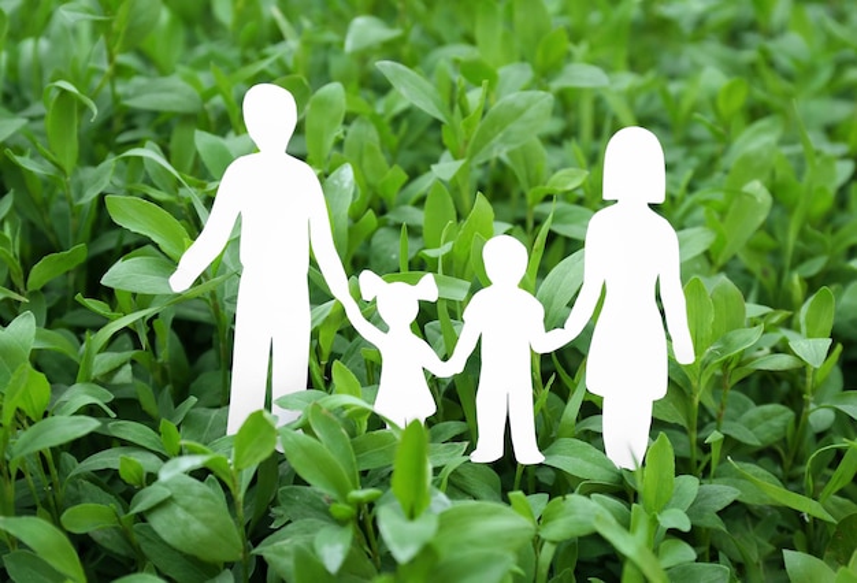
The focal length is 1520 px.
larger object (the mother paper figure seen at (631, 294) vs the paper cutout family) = paper cutout family
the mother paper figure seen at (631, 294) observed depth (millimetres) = 488
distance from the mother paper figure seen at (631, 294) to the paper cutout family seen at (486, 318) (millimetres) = 48
